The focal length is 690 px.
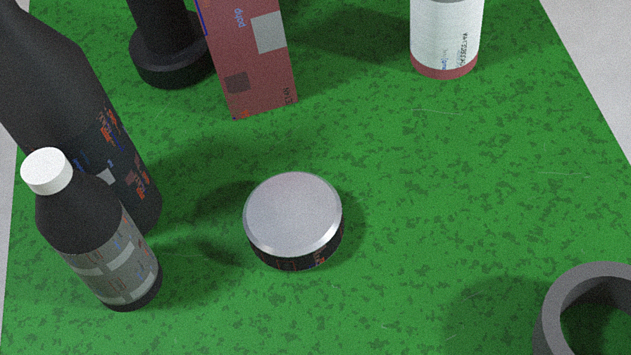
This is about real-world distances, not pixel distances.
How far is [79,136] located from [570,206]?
405 millimetres

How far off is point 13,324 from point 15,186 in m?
0.15

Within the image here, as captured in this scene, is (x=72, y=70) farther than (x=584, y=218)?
No

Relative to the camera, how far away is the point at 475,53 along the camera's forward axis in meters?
0.68

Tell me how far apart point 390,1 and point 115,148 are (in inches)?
14.45

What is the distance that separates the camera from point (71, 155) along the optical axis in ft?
1.68

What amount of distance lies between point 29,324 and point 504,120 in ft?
1.52

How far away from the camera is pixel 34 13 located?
32.18 inches

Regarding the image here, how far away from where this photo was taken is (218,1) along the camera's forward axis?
0.57 metres

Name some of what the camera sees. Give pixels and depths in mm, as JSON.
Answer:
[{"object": "bottle", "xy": [91, 232], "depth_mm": 486}, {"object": "can", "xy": [294, 220], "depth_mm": 577}]

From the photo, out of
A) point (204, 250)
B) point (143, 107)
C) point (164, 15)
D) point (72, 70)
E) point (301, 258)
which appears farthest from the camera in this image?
point (143, 107)

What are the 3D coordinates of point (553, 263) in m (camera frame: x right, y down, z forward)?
(0.195, 0.071, 0.567)

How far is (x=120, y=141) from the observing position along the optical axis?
1.801 feet

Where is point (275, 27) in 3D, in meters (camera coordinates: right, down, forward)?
(-0.035, -0.132, 0.608)

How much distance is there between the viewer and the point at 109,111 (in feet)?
1.73

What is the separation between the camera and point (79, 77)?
0.48m

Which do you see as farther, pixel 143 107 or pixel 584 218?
pixel 143 107

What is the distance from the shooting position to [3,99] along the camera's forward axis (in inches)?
18.33
